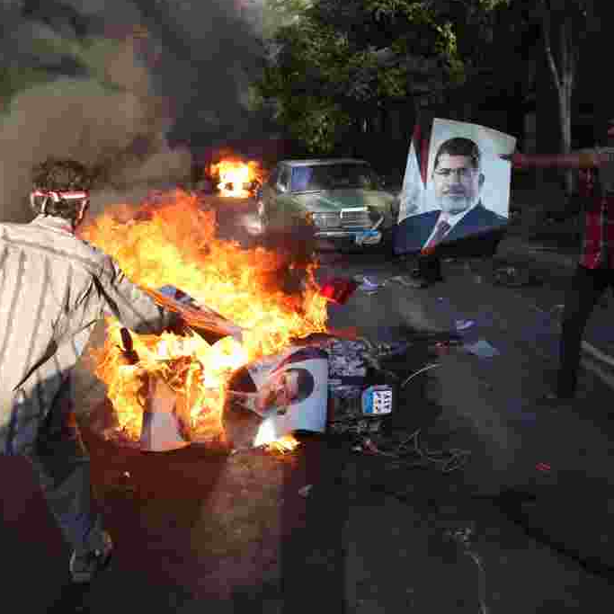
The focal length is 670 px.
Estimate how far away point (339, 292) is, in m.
5.191
